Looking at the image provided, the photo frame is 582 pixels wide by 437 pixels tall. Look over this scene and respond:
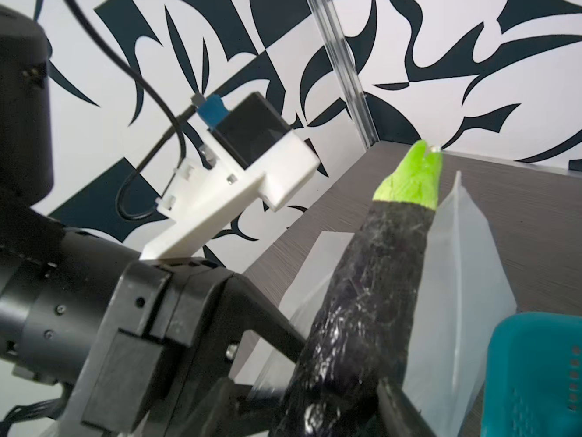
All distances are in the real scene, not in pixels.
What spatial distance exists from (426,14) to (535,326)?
1.488 feet

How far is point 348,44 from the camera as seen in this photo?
2.077 feet

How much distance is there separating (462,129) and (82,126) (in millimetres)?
653

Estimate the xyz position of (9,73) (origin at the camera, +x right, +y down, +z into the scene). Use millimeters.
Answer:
(-89, -43, 101)

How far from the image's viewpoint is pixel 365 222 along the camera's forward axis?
0.116 metres

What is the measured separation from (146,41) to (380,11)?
0.401 meters

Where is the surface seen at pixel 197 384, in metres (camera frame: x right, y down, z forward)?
(-0.036, 0.061, 0.118)

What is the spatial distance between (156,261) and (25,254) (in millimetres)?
50

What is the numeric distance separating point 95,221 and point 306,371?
562mm

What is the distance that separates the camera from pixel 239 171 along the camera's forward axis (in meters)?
0.136

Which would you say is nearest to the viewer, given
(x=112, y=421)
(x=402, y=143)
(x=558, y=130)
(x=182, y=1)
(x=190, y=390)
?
(x=112, y=421)

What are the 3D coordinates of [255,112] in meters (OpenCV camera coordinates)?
(-0.016, -0.047, 0.142)

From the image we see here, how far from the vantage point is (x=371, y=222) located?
0.373 ft

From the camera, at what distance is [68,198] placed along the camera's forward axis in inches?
20.18

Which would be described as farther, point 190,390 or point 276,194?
point 276,194

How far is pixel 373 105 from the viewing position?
0.690 meters

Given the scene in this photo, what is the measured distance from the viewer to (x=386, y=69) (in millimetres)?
588

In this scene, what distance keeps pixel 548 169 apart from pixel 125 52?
684mm

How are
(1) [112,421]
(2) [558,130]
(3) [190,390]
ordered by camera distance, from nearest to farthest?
1. (1) [112,421]
2. (3) [190,390]
3. (2) [558,130]

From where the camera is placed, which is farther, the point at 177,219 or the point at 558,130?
the point at 558,130

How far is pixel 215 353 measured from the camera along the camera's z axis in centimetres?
12.2

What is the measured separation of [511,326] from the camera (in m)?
0.215
